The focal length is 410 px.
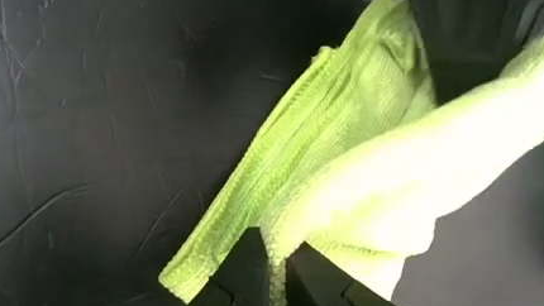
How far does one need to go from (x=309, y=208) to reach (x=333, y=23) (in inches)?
4.08

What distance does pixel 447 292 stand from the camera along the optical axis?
19.3cm

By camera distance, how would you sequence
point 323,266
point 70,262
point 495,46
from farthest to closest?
point 495,46 > point 70,262 > point 323,266

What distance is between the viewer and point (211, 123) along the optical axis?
0.501 feet

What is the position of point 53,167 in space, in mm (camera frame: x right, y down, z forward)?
(-69, 5, 123)

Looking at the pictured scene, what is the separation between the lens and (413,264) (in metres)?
0.19

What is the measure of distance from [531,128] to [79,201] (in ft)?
0.48

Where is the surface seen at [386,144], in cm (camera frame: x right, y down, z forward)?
(3.5, -0.2, 13.2)

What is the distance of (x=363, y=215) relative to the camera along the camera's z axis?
0.412 ft

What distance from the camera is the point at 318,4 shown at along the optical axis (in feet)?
0.61

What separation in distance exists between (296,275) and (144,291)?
0.07 meters

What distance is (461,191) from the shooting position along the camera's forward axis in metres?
0.14

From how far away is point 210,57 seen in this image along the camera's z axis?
0.16 meters

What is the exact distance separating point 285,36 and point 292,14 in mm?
11

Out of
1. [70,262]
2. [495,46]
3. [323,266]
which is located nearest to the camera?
[323,266]

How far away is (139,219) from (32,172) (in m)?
0.04

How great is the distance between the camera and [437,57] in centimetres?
16.4

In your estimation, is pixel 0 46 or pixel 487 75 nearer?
pixel 0 46

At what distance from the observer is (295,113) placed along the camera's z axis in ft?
0.54

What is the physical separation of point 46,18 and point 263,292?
0.12 meters

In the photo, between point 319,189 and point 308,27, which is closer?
point 319,189

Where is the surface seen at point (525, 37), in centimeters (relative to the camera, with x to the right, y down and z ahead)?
(8.7, -3.9, 15.2)
